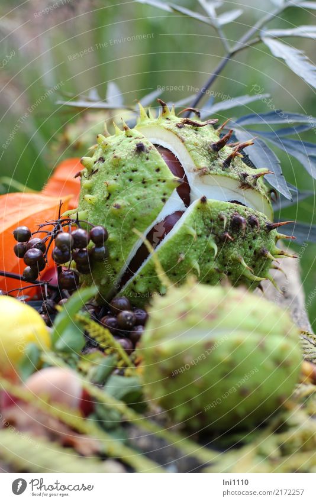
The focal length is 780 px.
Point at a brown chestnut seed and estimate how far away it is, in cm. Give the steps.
Position in the image: (153, 240)
Edge pixels: (121, 284), (177, 211)
Apparent span = √((177 − 121)² + (284 − 211)²) = 92 px
Actual span ≈ 2.4 cm
Depth = focal length × actual span ÷ apparent span = 780 × 2.4 ÷ 92 = 20.3 cm
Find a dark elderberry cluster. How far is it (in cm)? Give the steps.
Position in the image: (61, 249)
Edge pixels: (14, 252), (106, 248)
Apparent span = √((106 − 14)² + (252 − 248)²) = 92 px
Actual span ≈ 2.4 cm
Depth = focal length × actual span ÷ apparent span = 780 × 2.4 ÷ 92 = 20.3 cm
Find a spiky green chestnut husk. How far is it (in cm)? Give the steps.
Position in the image: (154, 197)
Edge pixels: (81, 162), (284, 252)
Apparent span = √((284 − 81)² + (252 − 162)²) = 222 px
Actual span ≈ 5.9 cm
Depth = focal length × actual span ÷ apparent span = 780 × 5.9 ÷ 222 = 20.7 cm
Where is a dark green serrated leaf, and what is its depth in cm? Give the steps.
Position in the image: (265, 161)
Edge pixels: (237, 128), (291, 198)
Apparent span = √((291 − 237)² + (198 − 128)²) = 88 px
Actual span ≈ 2.6 cm
Depth = focal length × actual span ÷ apparent span = 780 × 2.6 ÷ 88 = 23.0 cm
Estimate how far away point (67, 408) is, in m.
0.168
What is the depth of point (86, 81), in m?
0.390
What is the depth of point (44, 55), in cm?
35.8
